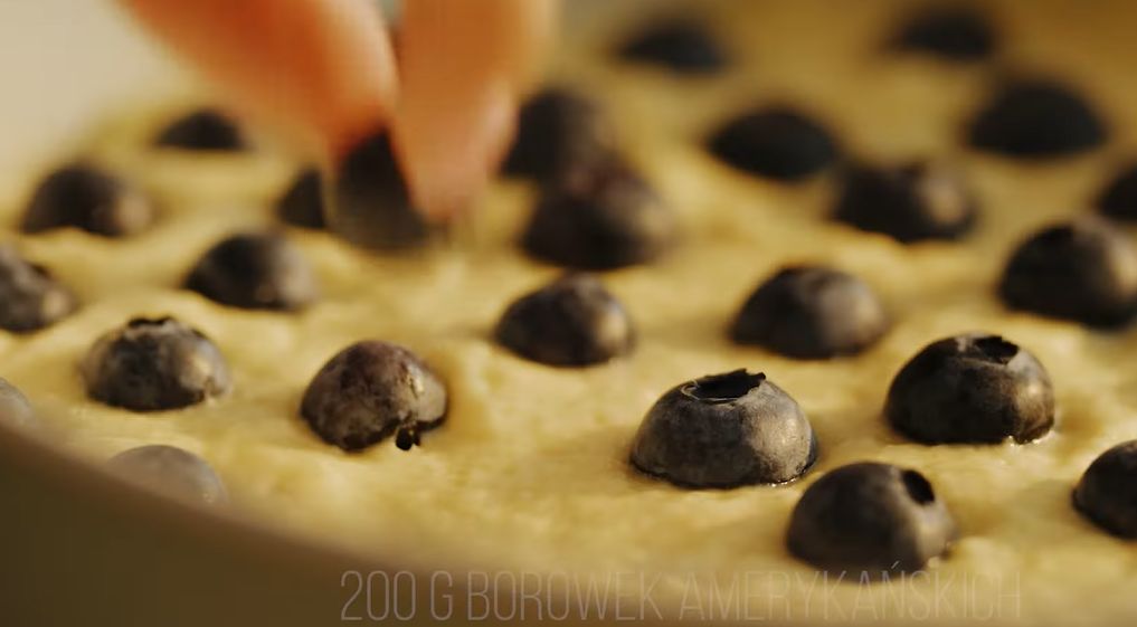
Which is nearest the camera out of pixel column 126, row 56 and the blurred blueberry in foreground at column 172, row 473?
blurred blueberry in foreground at column 172, row 473
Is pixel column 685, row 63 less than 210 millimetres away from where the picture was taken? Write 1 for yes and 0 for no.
0
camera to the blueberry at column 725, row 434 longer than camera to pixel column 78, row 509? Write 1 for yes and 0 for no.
1
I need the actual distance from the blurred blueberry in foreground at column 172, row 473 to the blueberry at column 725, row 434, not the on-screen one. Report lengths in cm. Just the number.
4.9
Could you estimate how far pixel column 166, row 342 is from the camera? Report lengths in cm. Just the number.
22.8
